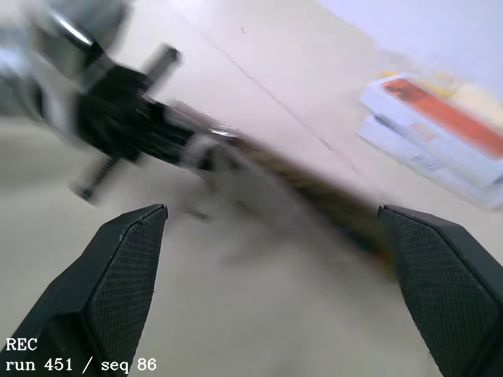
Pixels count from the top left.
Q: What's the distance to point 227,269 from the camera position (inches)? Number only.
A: 8.4
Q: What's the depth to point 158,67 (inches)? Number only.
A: 8.3
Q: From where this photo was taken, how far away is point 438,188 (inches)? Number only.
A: 13.0
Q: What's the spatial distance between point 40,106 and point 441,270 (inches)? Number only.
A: 9.0
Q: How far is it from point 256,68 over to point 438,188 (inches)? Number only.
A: 11.0
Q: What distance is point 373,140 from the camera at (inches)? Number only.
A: 14.8
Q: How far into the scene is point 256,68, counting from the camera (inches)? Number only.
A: 17.2
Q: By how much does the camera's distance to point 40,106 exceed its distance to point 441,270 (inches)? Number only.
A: 4.9
